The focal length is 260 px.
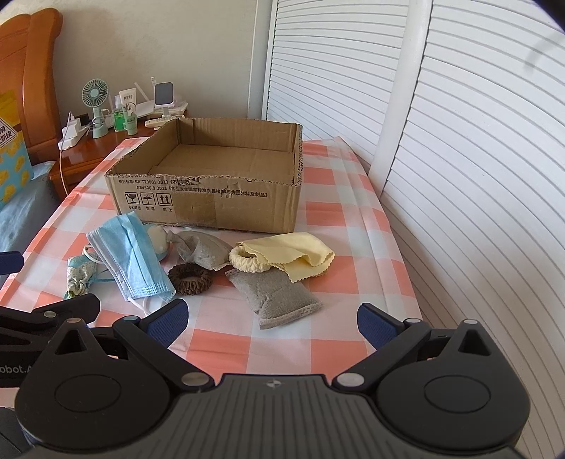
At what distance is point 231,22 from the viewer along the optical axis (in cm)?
76.7

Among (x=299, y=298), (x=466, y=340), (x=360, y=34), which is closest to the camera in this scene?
(x=466, y=340)

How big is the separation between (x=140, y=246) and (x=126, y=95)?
0.681 meters

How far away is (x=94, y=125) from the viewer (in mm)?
686

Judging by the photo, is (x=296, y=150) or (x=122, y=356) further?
(x=296, y=150)

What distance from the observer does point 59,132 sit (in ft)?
2.090

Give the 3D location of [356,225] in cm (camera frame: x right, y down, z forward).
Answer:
(11.8, -2.3, 35.9)

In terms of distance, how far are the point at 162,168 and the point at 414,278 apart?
0.493 metres

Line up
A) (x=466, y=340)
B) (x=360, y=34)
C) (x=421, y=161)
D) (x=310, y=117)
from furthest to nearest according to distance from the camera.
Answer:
(x=310, y=117) > (x=360, y=34) > (x=421, y=161) > (x=466, y=340)

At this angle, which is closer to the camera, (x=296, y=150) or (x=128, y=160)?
(x=128, y=160)

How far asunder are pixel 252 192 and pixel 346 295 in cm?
15.3

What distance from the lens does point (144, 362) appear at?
2.43 inches

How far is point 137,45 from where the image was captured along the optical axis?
2.284ft

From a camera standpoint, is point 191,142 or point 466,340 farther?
point 191,142

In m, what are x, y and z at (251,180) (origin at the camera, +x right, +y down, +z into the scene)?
(-0.023, -0.067, 0.282)

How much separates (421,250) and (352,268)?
0.656ft

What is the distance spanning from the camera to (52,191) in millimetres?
583

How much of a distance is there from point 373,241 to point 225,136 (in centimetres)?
34.6

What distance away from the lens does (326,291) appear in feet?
0.902

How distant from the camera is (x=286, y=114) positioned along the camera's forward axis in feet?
2.882

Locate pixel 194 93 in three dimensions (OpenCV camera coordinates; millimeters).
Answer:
(-327, -622, 942)

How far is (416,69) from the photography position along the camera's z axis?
31.1cm

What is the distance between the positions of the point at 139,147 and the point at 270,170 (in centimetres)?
22.2
